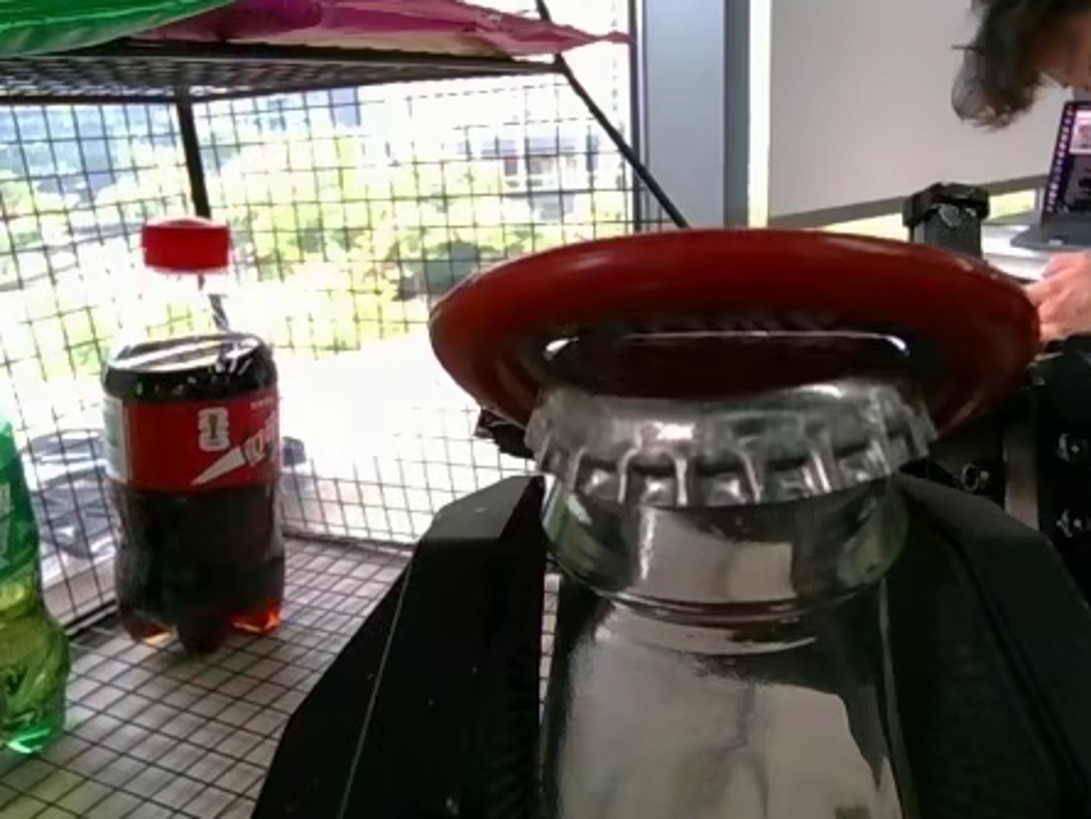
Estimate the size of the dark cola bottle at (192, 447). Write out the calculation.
Real size ≈ 15.9 cm
Opposite edges: (185, 219), (199, 648)
Size in the image = √((199 − 185)² + (648 − 219)²) = 429 px
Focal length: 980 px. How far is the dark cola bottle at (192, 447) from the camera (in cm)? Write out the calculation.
Distance from the camera = focal length × real size / size in the image = 980 × 15.9 / 429 = 36.3 cm
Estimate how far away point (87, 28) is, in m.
0.152
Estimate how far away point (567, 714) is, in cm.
8.9
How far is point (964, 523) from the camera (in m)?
0.083
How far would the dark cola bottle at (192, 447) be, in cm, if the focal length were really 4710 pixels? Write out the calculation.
Distance from the camera = focal length × real size / size in the image = 4710 × 15.9 / 429 = 174.6 cm
